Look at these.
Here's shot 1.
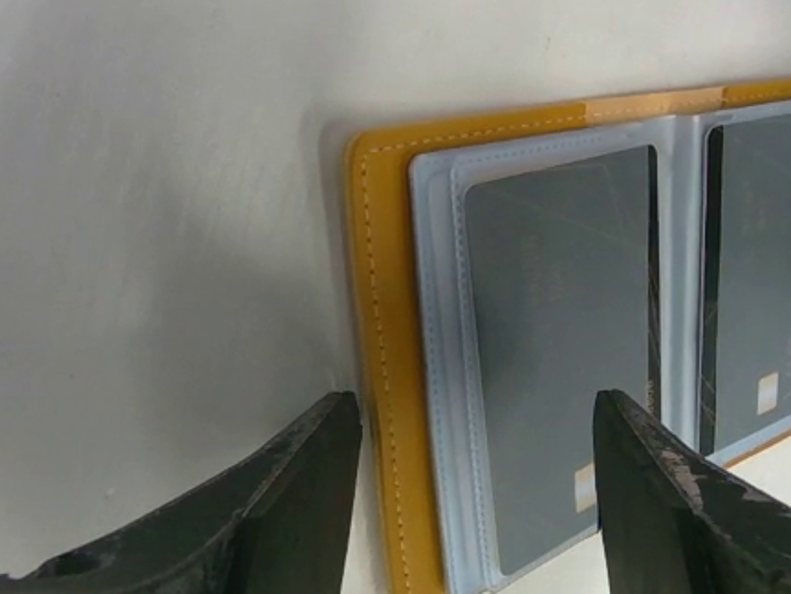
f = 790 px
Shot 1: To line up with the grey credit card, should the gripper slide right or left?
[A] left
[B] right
[B] right
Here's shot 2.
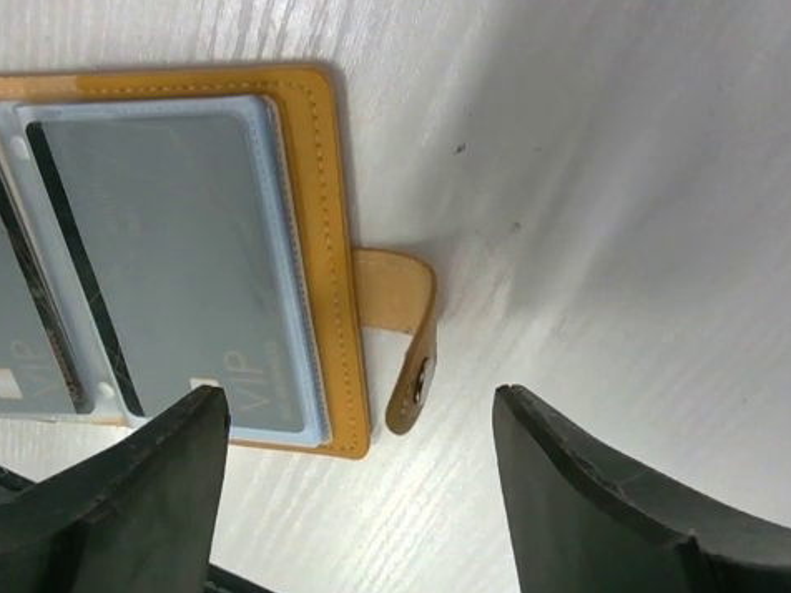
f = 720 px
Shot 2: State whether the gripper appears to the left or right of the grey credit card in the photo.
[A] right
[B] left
[A] right
